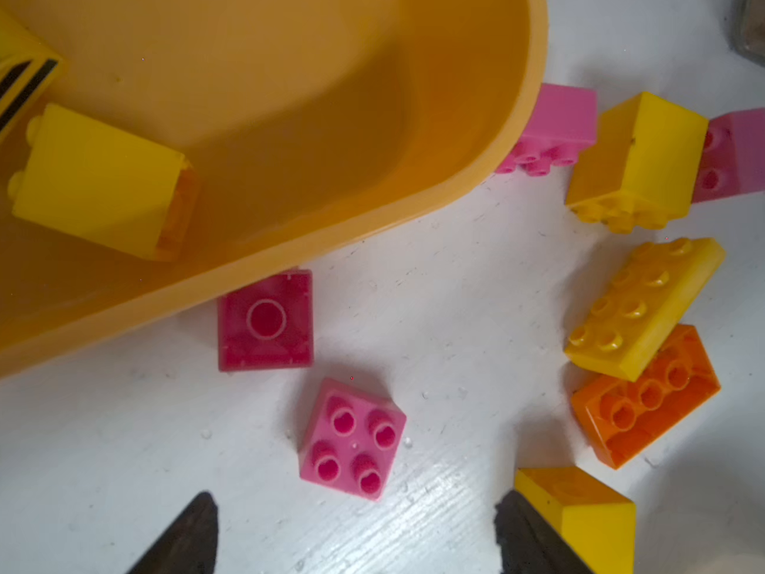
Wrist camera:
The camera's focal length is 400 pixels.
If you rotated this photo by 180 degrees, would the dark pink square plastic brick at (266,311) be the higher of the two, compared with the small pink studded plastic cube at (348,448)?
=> no
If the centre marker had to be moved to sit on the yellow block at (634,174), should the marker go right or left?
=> right
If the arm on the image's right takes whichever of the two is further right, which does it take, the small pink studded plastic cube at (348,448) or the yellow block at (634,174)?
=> the yellow block
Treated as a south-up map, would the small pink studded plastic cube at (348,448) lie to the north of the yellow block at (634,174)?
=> yes
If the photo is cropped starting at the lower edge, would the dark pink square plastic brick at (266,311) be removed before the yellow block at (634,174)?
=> yes
